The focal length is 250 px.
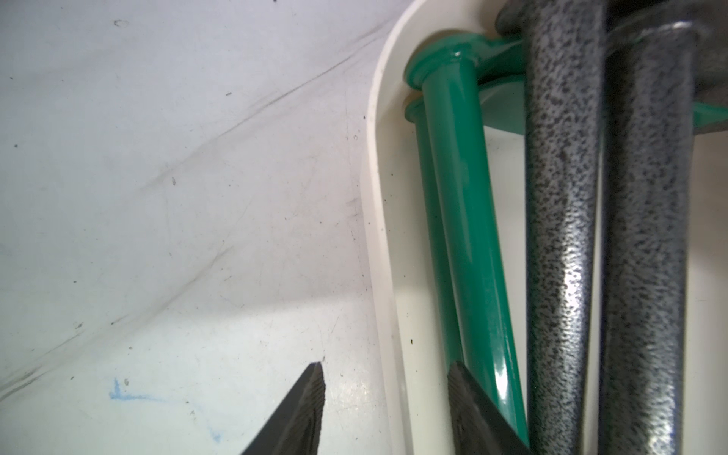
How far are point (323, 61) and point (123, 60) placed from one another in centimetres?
9.9

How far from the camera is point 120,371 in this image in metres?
0.130

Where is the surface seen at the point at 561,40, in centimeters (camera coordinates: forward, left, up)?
(7.3, -5.3, 5.0)

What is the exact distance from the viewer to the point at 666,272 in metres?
0.077

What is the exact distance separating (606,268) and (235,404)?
0.591ft

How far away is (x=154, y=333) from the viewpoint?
132 millimetres

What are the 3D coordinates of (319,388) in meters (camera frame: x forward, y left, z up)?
(0.080, 0.017, -0.047)

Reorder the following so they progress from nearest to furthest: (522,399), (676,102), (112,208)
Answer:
(676,102) → (522,399) → (112,208)

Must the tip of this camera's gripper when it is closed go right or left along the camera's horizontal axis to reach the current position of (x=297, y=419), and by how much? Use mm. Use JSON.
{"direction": "left", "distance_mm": 20}

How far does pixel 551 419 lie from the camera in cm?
9.2

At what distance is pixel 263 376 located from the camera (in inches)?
5.57

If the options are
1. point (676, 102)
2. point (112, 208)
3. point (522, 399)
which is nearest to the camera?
point (676, 102)

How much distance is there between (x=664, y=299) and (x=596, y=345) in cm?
2.4

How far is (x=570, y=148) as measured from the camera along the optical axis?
7.7 cm

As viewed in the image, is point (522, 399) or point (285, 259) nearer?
point (522, 399)

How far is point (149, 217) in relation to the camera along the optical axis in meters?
0.131

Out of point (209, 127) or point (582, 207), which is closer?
point (582, 207)

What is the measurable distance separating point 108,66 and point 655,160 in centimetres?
22.8

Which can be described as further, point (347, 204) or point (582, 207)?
point (347, 204)

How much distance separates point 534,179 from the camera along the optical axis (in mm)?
83

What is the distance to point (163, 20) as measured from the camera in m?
0.131

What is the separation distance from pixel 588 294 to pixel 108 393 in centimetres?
21.8

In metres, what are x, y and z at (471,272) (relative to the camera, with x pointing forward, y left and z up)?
(0.105, -0.040, -0.017)

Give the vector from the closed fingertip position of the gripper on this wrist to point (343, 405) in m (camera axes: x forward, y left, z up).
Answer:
(0.054, 0.018, -0.046)

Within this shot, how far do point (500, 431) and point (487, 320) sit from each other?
42 mm

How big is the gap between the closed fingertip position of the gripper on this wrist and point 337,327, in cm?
5.7

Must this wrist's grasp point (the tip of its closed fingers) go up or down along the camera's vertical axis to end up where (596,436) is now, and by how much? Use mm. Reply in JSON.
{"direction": "down", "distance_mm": 21}
